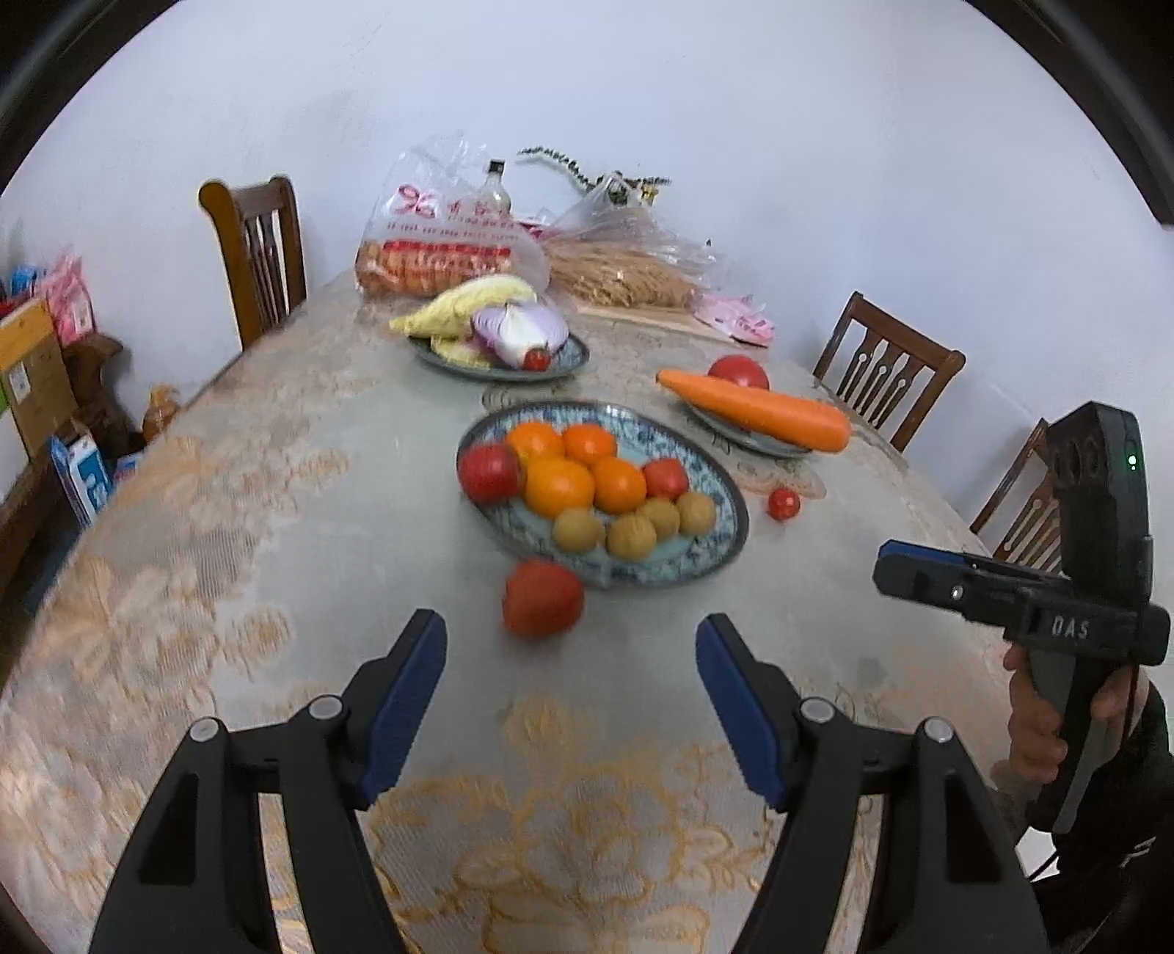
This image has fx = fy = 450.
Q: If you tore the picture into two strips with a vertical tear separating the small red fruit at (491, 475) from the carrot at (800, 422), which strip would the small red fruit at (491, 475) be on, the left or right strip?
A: Left
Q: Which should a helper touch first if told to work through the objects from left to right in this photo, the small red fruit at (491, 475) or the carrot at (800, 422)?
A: The small red fruit
